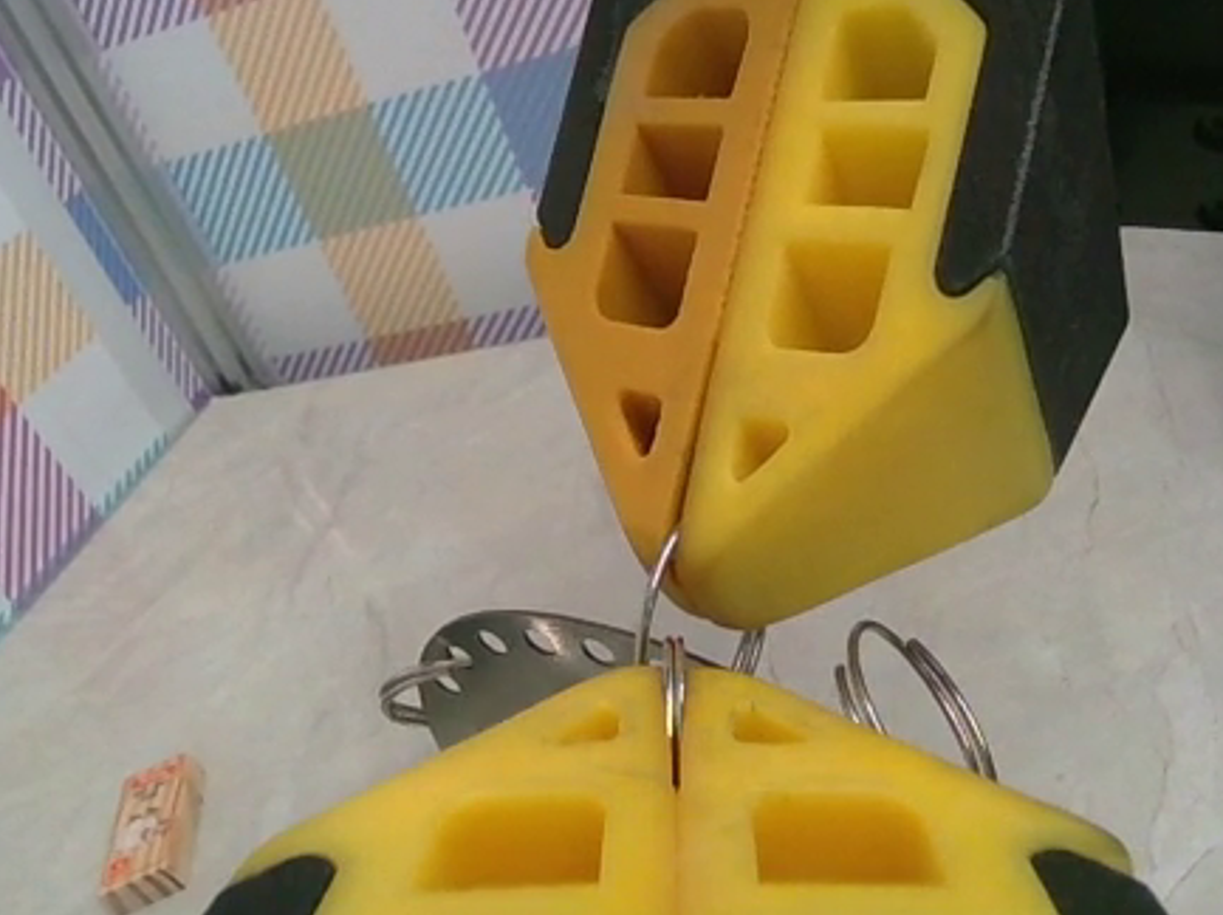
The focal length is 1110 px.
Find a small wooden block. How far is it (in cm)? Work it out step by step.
Pixel: (159, 797)
Edges: (137, 907), (172, 759)
Apparent size = √((172 − 137)² + (907 − 759)²) = 152 px
Physical size ≈ 6.0 cm
Distance = focal length × physical size / apparent size = 1110 × 6.0 / 152 = 43.8 cm
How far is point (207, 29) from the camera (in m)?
0.77
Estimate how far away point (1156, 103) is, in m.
0.14
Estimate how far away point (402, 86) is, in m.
0.76
